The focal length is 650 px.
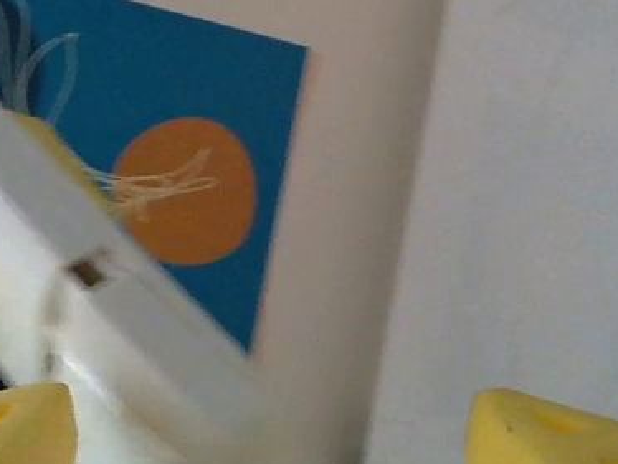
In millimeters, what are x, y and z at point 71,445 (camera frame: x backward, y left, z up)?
(-93, 34, -31)

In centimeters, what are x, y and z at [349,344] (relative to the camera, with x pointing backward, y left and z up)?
(-80.3, -4.7, -13.4)

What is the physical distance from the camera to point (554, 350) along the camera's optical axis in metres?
0.512

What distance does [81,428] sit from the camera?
0.369 ft

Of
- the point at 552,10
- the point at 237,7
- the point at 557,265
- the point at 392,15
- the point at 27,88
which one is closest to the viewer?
the point at 557,265

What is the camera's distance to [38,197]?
0.351 feet

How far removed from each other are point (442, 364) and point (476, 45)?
12.58 inches

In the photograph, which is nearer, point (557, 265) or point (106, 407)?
point (106, 407)

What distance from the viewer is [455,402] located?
0.610 m

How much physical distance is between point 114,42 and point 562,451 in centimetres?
66.9

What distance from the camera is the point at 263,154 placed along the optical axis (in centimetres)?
73.5

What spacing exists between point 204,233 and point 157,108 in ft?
0.481

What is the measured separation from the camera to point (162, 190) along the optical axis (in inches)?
27.37

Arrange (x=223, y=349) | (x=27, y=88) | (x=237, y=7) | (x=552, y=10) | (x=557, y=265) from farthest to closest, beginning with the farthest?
(x=237, y=7)
(x=27, y=88)
(x=552, y=10)
(x=557, y=265)
(x=223, y=349)

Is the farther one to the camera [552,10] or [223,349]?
[552,10]

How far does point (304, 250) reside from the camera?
2.514ft

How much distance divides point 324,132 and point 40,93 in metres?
0.318

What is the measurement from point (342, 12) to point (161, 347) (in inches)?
28.19

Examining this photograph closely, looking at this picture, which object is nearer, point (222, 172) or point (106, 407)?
point (106, 407)

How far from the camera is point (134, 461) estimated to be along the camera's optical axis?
105mm

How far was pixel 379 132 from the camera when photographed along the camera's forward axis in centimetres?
78.7

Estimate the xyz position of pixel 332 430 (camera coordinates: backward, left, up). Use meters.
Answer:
(-0.807, -0.027, -0.238)

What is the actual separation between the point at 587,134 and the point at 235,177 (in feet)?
1.204
